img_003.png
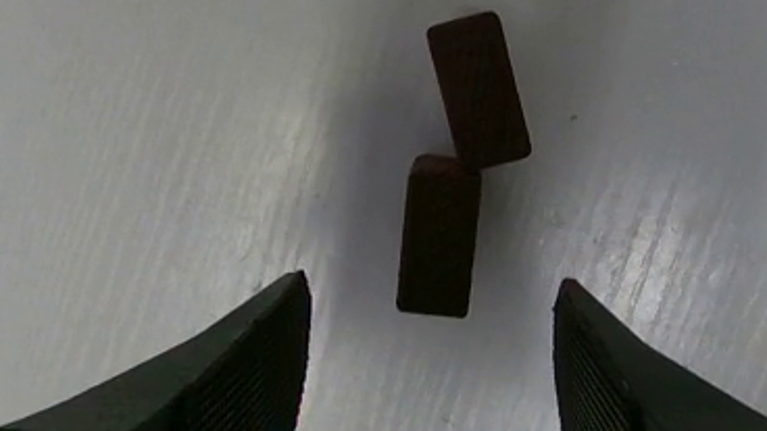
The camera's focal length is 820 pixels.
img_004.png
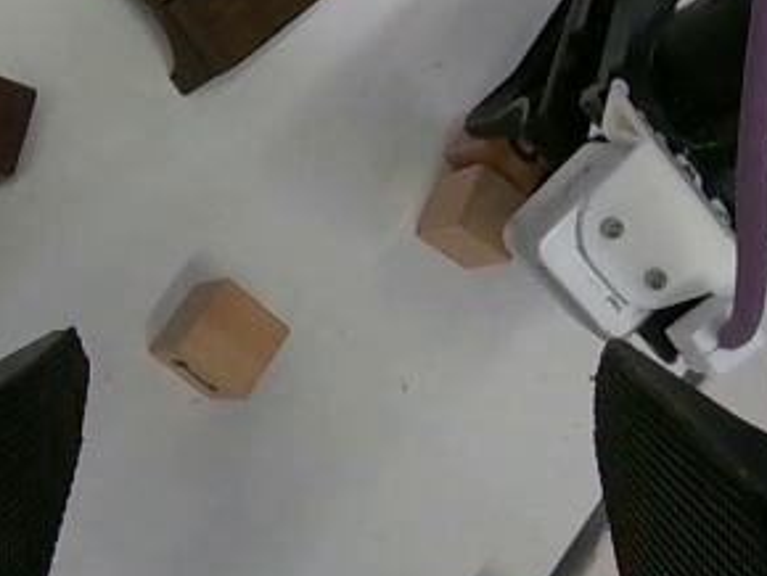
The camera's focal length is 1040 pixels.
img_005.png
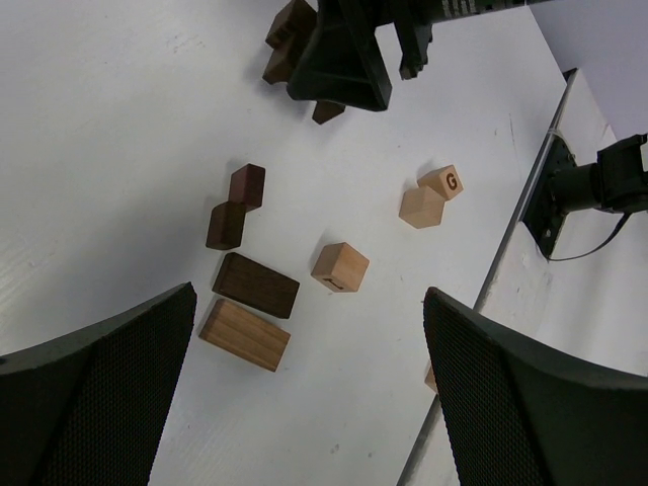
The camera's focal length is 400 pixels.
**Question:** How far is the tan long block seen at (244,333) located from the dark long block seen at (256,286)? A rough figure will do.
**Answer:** 3 centimeters.

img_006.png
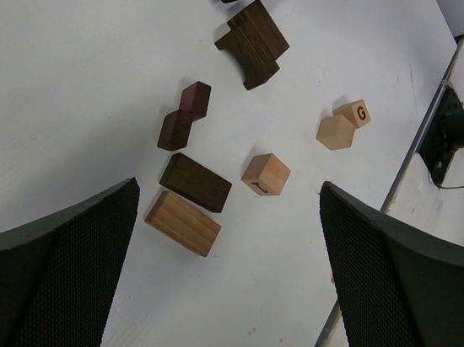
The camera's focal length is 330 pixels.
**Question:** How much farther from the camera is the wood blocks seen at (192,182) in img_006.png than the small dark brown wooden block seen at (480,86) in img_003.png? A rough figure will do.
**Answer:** 12 centimeters.

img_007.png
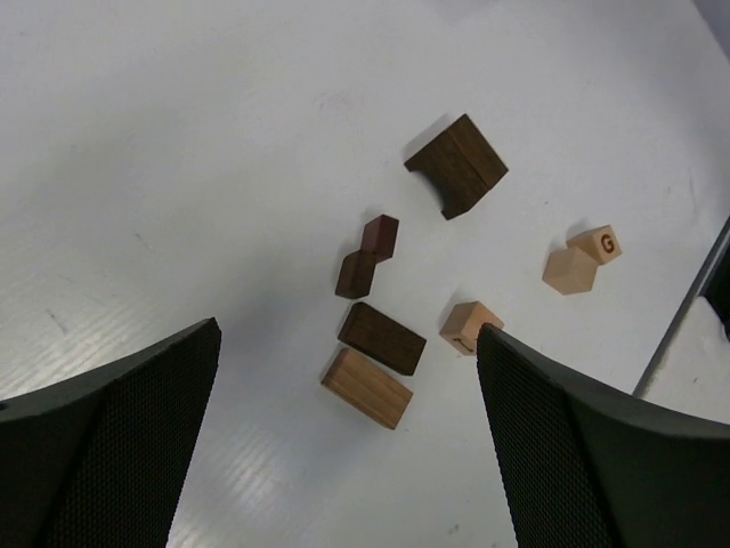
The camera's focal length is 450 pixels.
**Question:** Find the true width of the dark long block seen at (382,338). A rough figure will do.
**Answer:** 3 centimeters.

